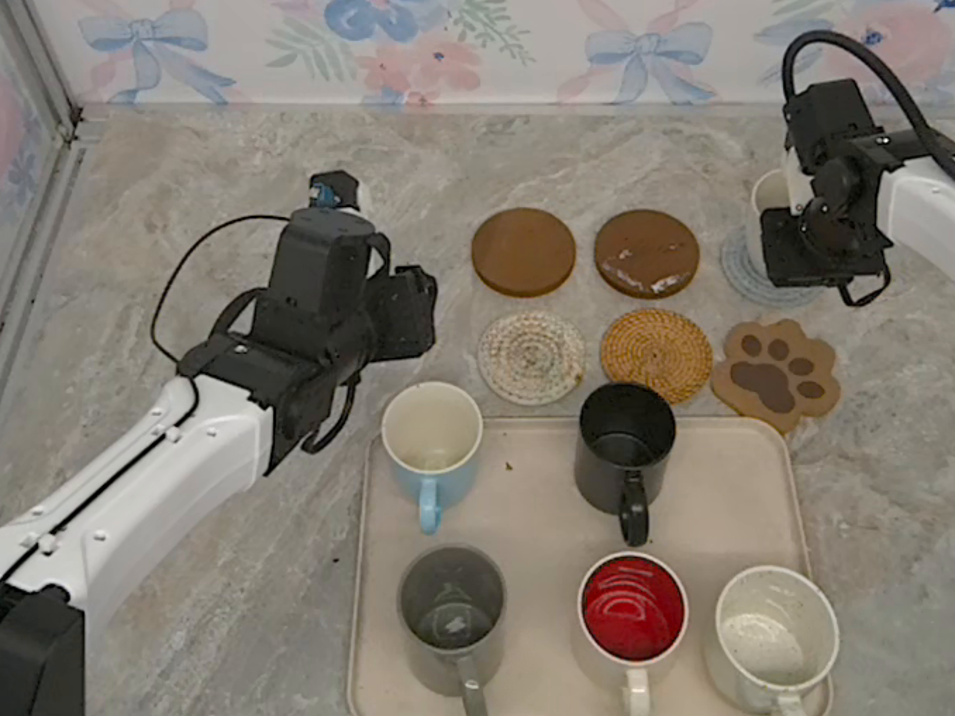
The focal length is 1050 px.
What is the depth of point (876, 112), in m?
1.257
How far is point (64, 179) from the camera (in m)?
1.199
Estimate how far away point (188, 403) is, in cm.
58.2
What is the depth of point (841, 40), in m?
0.803
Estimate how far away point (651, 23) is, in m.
1.184
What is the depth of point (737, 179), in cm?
117.1
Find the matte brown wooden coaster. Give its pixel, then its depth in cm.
(521, 250), 110.3 cm
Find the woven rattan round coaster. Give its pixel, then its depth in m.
(665, 351), 1.027 m
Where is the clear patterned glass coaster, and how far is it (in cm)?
(531, 357), 101.4 cm
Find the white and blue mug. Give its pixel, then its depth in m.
(433, 431), 0.879 m
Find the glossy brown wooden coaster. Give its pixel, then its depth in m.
(644, 254), 1.096 m
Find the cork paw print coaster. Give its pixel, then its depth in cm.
(771, 374), 101.0 cm
